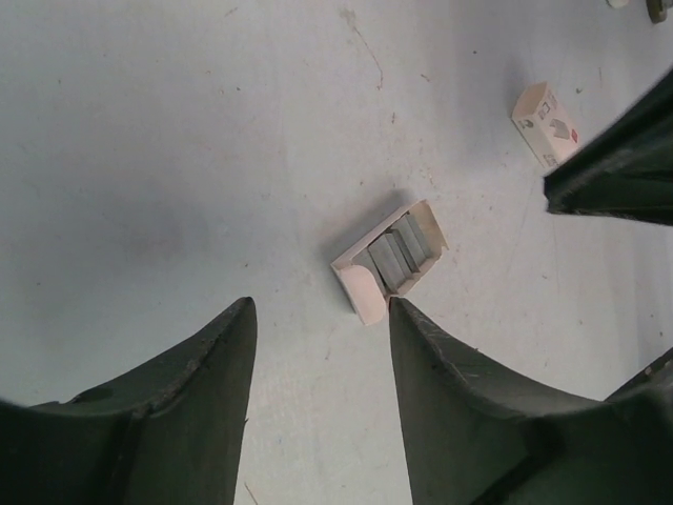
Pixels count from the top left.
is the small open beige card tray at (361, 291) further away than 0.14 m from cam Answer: Yes
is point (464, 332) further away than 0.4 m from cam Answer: No
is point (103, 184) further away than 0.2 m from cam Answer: No
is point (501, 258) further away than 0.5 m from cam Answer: No
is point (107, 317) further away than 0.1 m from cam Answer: Yes
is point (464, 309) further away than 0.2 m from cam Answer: Yes
